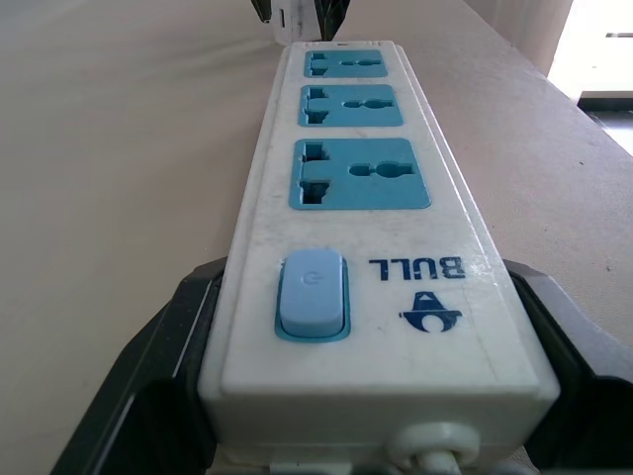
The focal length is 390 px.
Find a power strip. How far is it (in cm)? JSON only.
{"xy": [372, 338], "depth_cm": 6.3}
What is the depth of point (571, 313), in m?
0.07
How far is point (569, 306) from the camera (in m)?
0.07
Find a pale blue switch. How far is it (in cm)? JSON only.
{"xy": [313, 279], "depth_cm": 6.8}
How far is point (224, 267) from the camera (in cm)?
8.2
